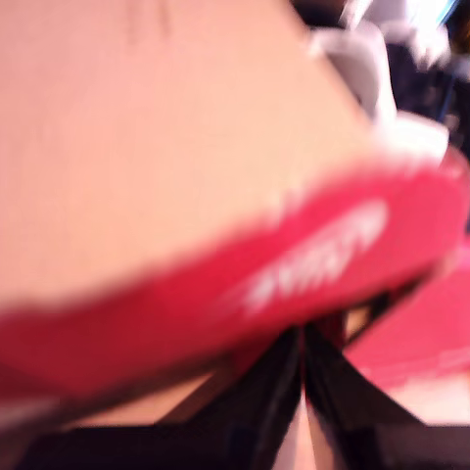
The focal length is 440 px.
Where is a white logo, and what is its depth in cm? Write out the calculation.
Pixel: (319, 259)
Opposite edges: (247, 309), (387, 214)
Span in pixels = sqrt((387 - 247)^2 + (309 - 214)^2) = 169 px
True span: about 2.5 cm
Distance from the camera = focal length * true span / span in pixels = 440 * 2.5 / 169 = 6.5 cm
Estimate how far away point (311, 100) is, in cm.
11.2
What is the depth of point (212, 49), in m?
0.130
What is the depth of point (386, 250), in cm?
6.9
